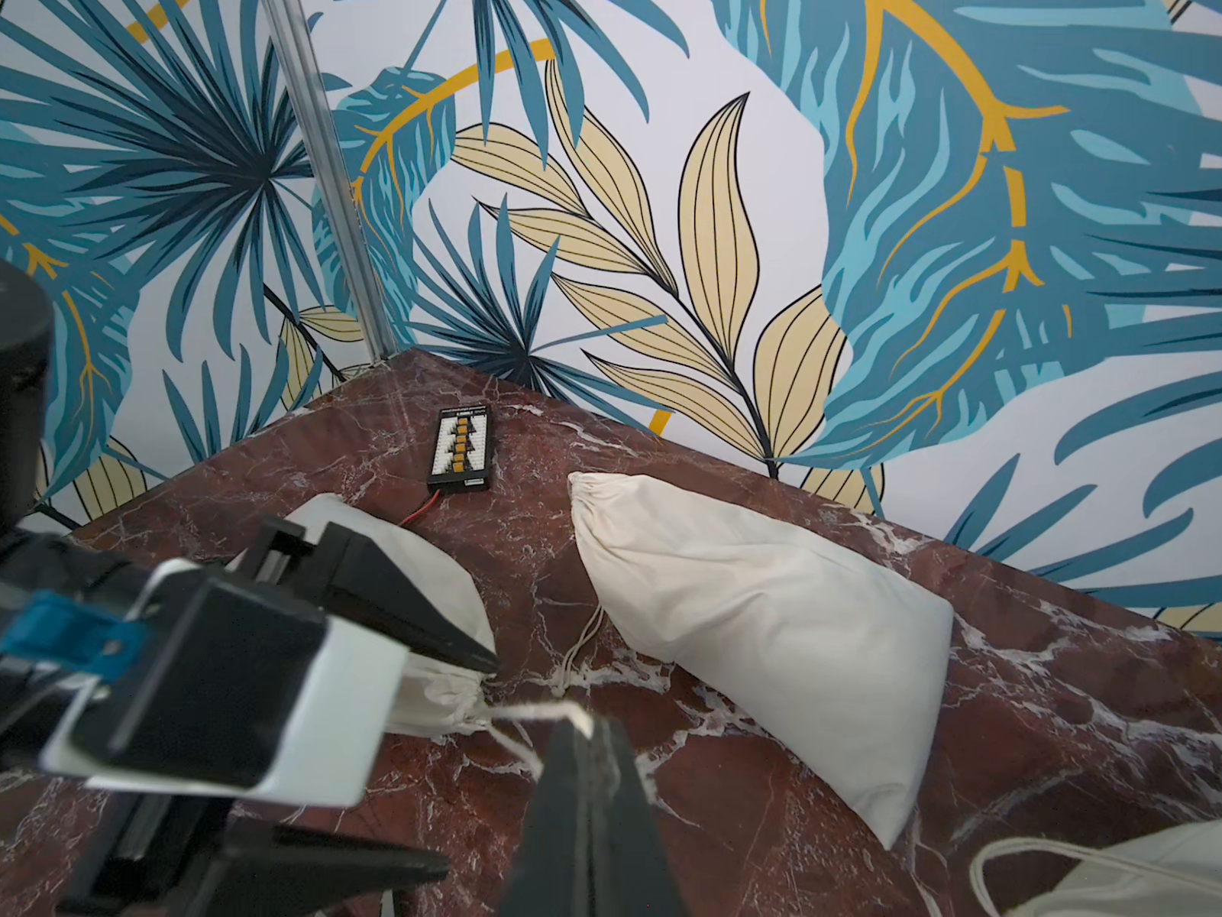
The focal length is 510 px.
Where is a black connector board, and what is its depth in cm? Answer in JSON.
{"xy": [463, 434], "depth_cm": 63.7}
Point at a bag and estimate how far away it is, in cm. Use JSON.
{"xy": [728, 594], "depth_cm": 35.2}
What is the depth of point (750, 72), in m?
0.42
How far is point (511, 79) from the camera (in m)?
0.54
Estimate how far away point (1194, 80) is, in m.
0.30
